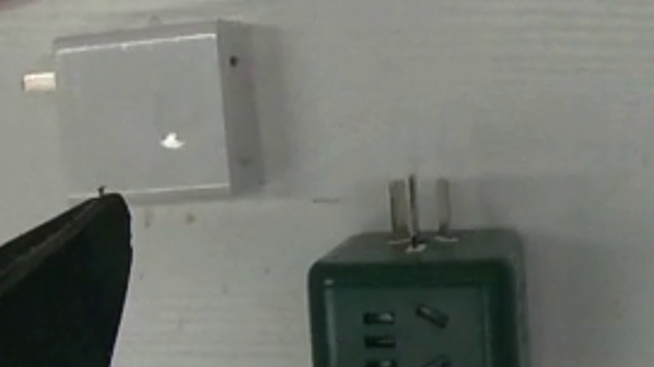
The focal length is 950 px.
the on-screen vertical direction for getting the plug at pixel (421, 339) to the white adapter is up
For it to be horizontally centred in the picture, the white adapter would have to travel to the right.
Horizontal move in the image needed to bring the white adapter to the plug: right.
